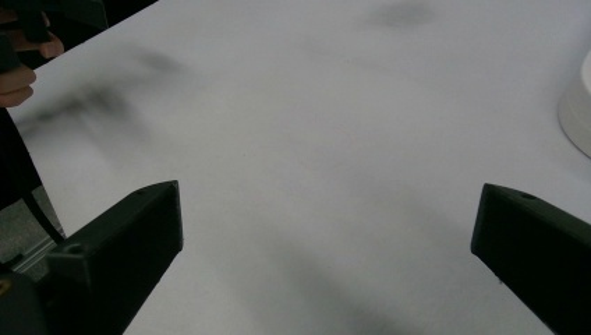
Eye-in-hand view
depth at pixel x=494, y=131 - 18.7 centimetres
pixel x=236, y=288 distance to camera - 17.0 centimetres
depth margin pixel x=421, y=285 over pixel x=506, y=211 - 6.7 centimetres
